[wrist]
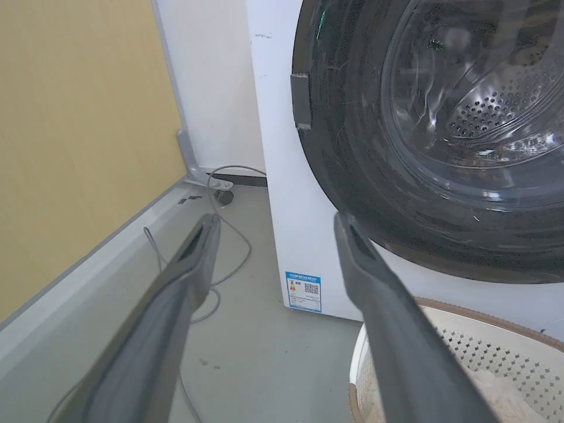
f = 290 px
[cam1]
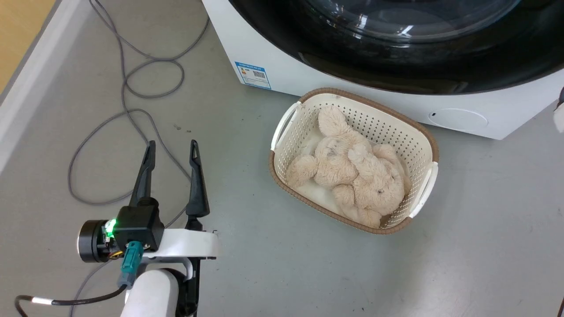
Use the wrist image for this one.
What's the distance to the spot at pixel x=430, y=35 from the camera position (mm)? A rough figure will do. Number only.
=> 305
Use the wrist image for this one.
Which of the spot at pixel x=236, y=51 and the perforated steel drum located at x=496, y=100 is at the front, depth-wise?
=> perforated steel drum located at x=496, y=100
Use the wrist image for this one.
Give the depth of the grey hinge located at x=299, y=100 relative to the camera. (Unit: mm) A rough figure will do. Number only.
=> 320
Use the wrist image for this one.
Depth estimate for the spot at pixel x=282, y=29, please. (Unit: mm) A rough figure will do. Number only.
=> 314
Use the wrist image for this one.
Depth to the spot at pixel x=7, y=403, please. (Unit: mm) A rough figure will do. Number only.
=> 548
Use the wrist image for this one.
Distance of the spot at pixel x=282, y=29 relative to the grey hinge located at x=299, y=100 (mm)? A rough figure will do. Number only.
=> 82
